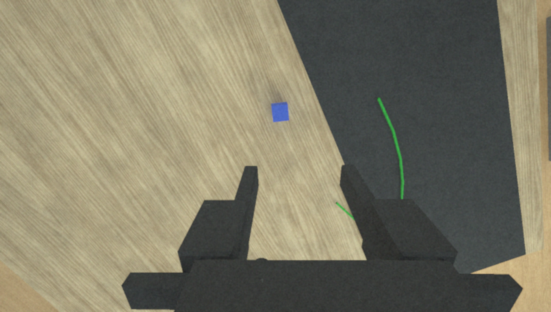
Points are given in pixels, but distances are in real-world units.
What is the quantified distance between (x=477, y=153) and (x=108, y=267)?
0.73 metres

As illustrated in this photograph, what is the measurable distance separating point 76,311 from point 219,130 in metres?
0.54

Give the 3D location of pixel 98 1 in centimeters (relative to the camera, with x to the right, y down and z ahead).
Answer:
(-23.6, -20.5, 31.5)

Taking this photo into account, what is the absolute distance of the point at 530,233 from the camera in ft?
1.56

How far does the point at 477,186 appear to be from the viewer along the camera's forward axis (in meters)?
0.43

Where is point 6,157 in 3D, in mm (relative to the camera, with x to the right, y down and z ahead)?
(-445, 3, 391)

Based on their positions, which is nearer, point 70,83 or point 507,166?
point 70,83

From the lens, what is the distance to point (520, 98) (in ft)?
1.24

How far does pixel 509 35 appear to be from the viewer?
0.34 metres

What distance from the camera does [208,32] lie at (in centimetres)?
33.2

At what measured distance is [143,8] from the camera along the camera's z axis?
31.9 cm

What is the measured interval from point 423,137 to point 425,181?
8.6 centimetres

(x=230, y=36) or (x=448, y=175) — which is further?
(x=448, y=175)

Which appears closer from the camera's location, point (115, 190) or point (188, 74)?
point (188, 74)

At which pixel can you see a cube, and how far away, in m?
(280,112), 0.351 m

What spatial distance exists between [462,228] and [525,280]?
2.00m

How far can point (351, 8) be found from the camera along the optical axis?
325 mm

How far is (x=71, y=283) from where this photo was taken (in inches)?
19.51
